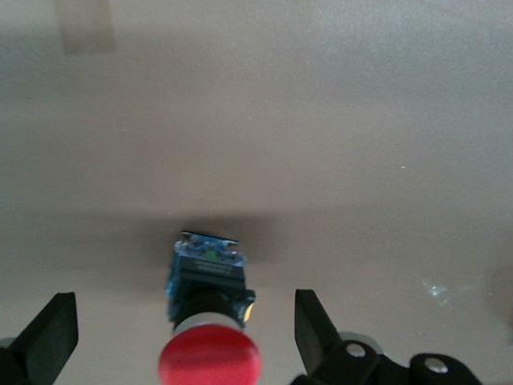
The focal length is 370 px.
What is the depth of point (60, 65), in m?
0.164
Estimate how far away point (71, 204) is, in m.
0.186
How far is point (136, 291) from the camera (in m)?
0.205
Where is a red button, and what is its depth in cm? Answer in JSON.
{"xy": [209, 353], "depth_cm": 12.7}
